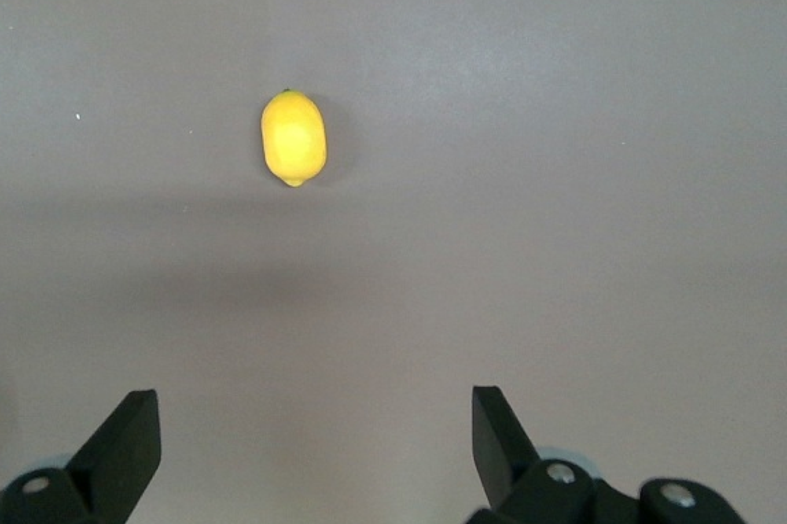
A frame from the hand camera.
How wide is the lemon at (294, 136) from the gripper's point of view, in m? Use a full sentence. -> A grasp on the lemon at (294, 136) requires a jaw opening of about 0.059m.
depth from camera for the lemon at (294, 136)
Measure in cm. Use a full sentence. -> Along the camera's viewing axis, the lemon at (294, 136) is 48.5cm out.
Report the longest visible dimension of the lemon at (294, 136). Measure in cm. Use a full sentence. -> The actual length of the lemon at (294, 136) is close to 9.1cm.
